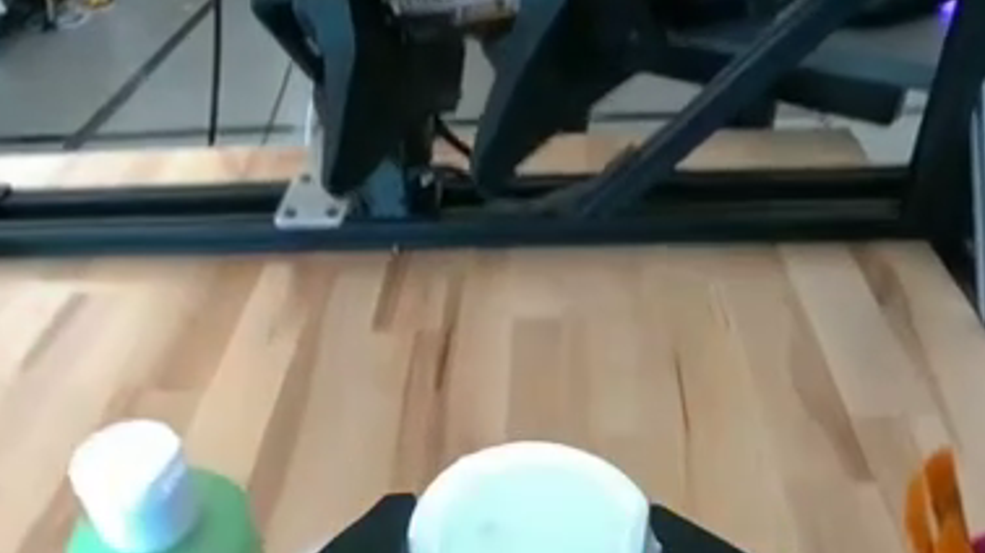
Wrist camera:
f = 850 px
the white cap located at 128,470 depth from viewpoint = 20.3 centimetres.
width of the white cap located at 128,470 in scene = 2.5 centimetres.
